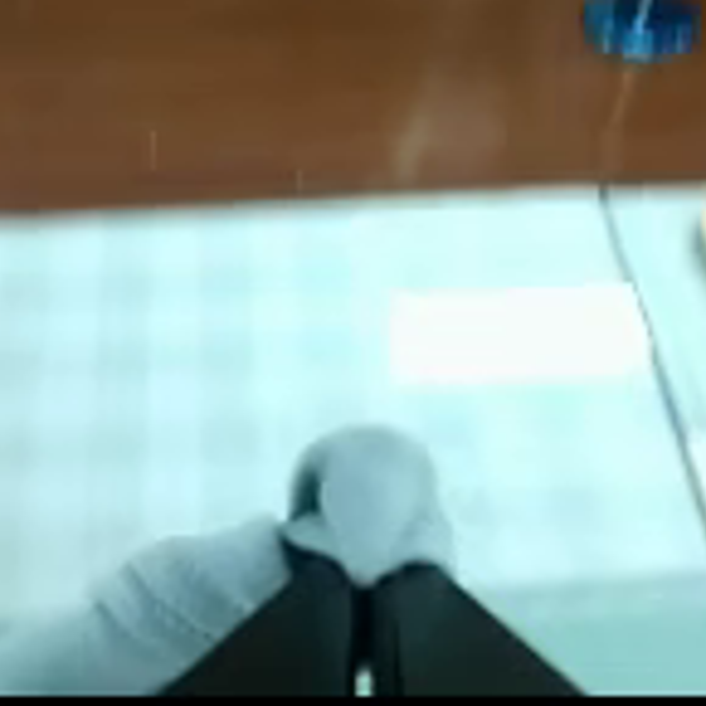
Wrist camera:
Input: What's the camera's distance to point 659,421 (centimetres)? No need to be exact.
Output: ~81 cm
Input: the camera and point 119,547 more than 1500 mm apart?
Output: no
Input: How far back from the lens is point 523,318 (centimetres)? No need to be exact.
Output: ~87 cm
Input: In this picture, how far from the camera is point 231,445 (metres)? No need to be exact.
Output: ~0.80 m
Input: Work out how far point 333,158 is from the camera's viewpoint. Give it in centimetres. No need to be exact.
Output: ~103 cm
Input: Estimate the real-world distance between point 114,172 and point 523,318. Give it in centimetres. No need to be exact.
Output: ~40 cm
